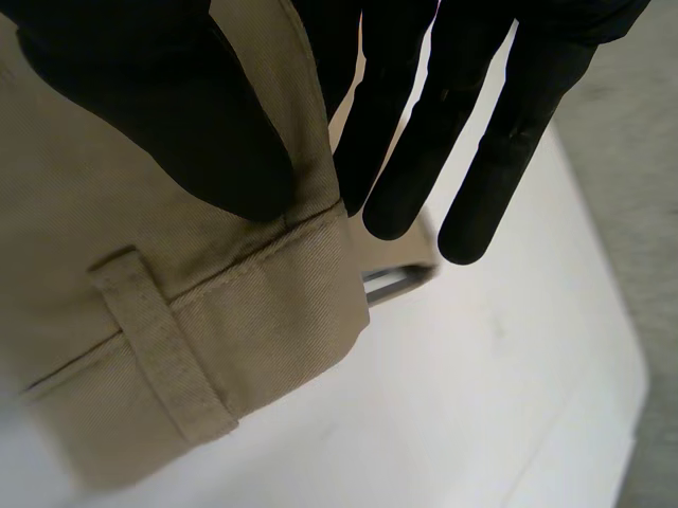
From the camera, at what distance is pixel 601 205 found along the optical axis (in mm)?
636

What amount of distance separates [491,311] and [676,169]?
1.348 feet

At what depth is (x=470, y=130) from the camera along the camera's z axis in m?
0.445

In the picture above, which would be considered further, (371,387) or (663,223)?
(663,223)

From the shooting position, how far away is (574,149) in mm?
641

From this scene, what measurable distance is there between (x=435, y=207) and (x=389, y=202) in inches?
9.39

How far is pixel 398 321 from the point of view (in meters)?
0.293

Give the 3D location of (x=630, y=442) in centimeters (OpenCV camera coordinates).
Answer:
(36.4, 23.7, 50.8)

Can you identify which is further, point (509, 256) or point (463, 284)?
point (509, 256)

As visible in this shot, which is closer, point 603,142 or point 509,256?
point 509,256

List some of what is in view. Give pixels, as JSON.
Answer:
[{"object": "waistband", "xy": [266, 287]}]

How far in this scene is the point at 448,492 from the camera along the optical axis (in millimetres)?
280

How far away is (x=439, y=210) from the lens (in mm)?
362

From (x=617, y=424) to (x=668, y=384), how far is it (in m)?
0.223

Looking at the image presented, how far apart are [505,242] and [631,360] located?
0.352 meters

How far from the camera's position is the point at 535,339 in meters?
0.415

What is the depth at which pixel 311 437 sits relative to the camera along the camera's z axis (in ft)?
0.738

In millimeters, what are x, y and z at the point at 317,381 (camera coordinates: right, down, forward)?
(-10, 74, 236)
